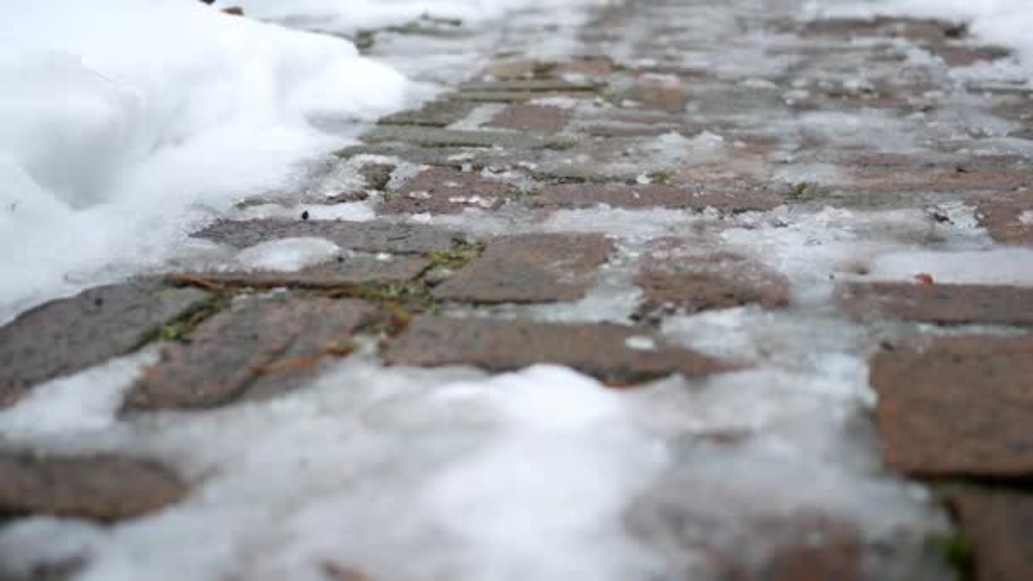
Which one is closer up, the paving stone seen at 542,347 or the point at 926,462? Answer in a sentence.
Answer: Between the paving stone seen at 542,347 and the point at 926,462, the one that comes first in depth is the point at 926,462.
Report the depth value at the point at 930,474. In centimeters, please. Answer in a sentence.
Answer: In camera coordinates, the point at 930,474 has a depth of 70.3 centimeters.
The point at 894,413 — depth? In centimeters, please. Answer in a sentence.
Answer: From where the picture was taken, the point at 894,413 is about 74.9 centimeters away.
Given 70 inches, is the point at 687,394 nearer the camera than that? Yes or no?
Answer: yes
